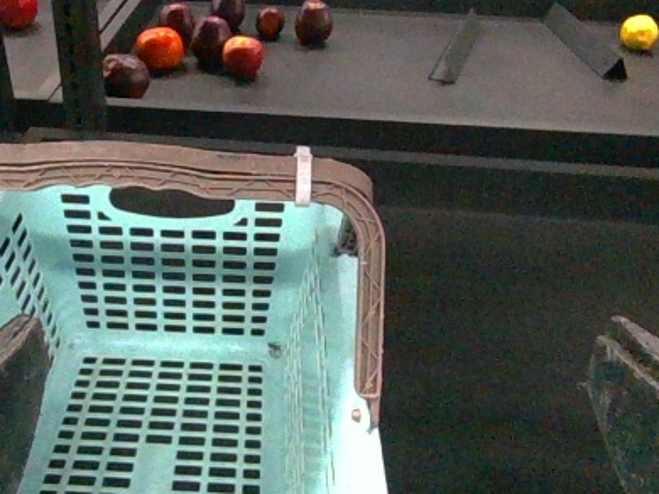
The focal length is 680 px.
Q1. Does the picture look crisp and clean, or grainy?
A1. It looks rather grainy, with visible speckled noise in the darker areas.

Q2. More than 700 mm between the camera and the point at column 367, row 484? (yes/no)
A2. no

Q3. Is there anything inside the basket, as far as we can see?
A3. No, it looks empty.

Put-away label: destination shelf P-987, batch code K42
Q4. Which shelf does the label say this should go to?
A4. Shelf P-987

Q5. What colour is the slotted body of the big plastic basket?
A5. The basket's body is a pale turquoise green.

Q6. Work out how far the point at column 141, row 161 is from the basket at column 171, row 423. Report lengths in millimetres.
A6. 306 mm

